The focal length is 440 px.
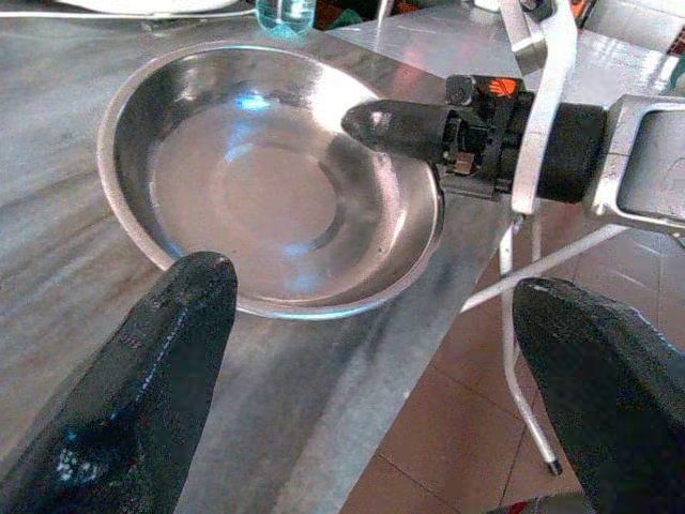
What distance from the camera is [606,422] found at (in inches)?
2.74

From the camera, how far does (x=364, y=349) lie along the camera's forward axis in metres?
0.178

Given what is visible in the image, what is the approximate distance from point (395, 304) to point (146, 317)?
14.0 cm

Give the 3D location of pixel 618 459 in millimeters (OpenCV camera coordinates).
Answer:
(43, 32, 67)

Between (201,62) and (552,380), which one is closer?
(552,380)

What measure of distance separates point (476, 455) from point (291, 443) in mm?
882

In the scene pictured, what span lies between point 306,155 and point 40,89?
191 millimetres

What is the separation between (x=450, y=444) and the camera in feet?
2.962

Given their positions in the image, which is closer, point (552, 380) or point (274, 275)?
point (552, 380)

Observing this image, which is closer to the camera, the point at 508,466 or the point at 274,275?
the point at 274,275

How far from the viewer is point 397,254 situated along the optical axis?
213mm

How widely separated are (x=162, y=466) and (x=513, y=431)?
3.397ft

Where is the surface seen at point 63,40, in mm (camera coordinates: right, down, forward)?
(-227, -175, 349)

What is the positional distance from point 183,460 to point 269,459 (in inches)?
2.89

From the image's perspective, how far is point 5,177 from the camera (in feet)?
0.705

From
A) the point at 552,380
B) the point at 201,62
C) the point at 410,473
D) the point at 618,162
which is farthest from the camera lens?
the point at 410,473

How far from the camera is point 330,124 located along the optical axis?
0.247 metres

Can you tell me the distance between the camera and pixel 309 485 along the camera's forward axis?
136 millimetres

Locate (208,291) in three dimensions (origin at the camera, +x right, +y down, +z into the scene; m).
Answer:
(-0.026, 0.007, 0.082)

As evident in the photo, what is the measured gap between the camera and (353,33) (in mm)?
526

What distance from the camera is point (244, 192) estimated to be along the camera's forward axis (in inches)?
8.97

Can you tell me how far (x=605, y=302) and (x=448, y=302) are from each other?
0.128 m

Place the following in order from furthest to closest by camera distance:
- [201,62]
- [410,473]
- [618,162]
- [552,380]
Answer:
1. [410,473]
2. [201,62]
3. [618,162]
4. [552,380]
